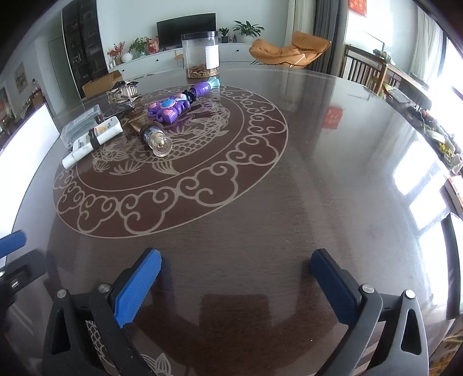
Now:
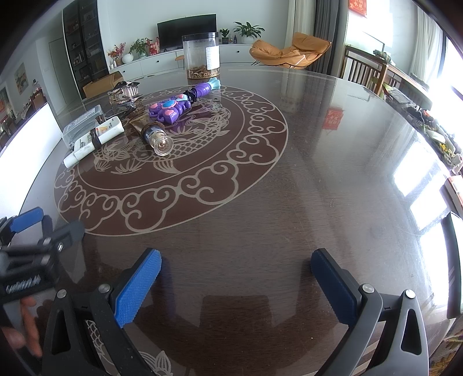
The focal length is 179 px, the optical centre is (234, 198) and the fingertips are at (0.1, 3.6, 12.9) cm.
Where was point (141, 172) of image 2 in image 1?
[139, 173]
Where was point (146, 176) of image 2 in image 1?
[145, 177]
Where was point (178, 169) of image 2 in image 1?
[177, 170]
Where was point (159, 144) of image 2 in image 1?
[157, 145]
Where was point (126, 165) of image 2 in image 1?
[125, 166]
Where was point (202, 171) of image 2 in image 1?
[201, 172]
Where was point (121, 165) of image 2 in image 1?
[120, 166]
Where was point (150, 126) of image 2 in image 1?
[149, 126]
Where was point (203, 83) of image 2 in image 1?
[202, 83]
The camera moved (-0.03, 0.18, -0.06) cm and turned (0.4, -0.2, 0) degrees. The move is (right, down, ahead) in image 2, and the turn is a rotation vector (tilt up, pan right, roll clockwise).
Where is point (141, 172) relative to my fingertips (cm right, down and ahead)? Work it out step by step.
In image 1: (139, 173)
Lens distortion: too large to triangulate
Depth ≈ 16.6 cm
Right of the camera ≈ -9.7 cm
Down from the camera ≈ -2.7 cm
Offset = (right, down, depth) - fingertips = (-9.7, -2.7, 16.6) - (0.1, 3.6, 12.9) = (-9.8, -6.3, 3.7) cm
Would closing now pinch that exact spot? no
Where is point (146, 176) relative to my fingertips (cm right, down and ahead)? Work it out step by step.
In image 1: (145, 177)
Lens distortion: small
Without the rotation = (145, 177) rotated by (-0.4, 0.2, 0) degrees = (146, 178)
Parallax in y = 178 - 176 = 2 px, too small to triangulate
Depth ≈ 16.3 cm
Right of the camera ≈ -8.8 cm
Down from the camera ≈ -2.2 cm
Offset = (right, down, depth) - fingertips = (-8.8, -2.2, 16.3) - (0.1, 3.6, 12.9) = (-8.9, -5.8, 3.4) cm
Would closing now pinch that exact spot? no
